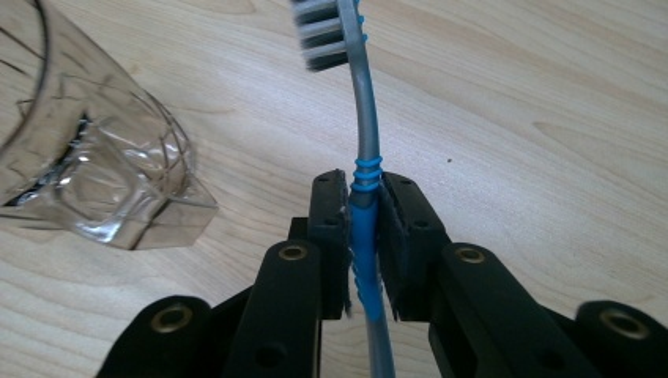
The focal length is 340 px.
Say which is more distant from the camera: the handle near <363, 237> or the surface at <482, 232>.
surface at <482, 232>
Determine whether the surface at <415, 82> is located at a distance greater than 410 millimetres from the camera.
No.
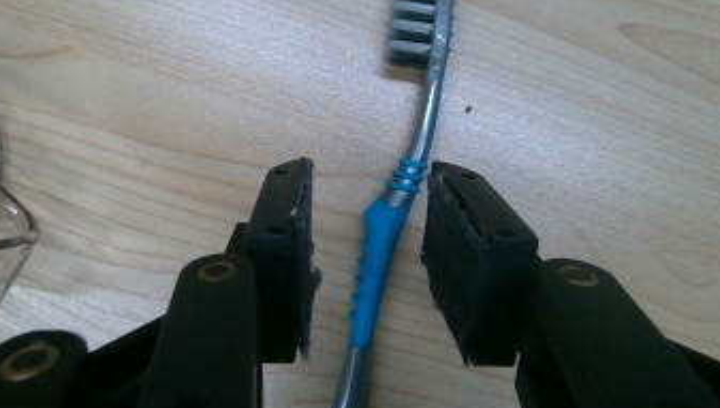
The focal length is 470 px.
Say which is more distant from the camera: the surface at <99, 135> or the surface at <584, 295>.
surface at <99, 135>
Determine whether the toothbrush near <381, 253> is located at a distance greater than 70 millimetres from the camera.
Yes.
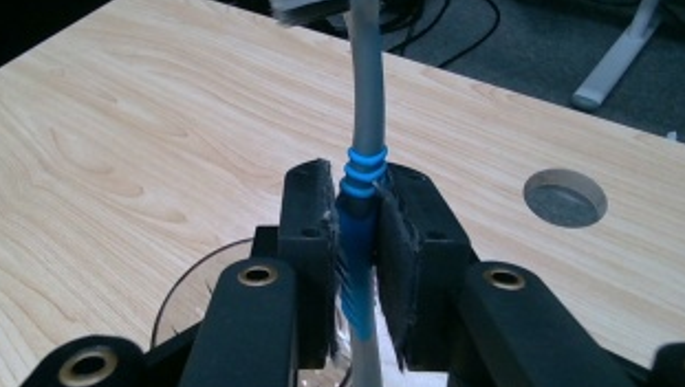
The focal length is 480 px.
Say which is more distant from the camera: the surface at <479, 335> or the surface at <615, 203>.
surface at <615, 203>
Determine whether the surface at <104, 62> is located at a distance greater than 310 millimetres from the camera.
Yes.
